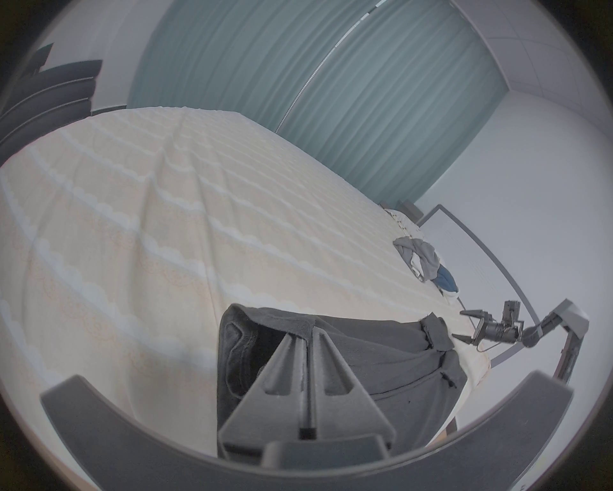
the spot at pixel column 154, row 286 or the spot at pixel column 439, row 287 nearer to camera
[A] the spot at pixel column 439, row 287
[B] the spot at pixel column 154, row 286
B
Please tell me the depth of the spot at pixel column 389, row 275 as seen from the camera.
[A] 9 inches
[B] 17 inches
[C] 2 inches
[D] 5 inches
B
depth of the spot at pixel column 347, row 198
[A] 107 inches
[B] 31 inches
[C] 57 inches
B
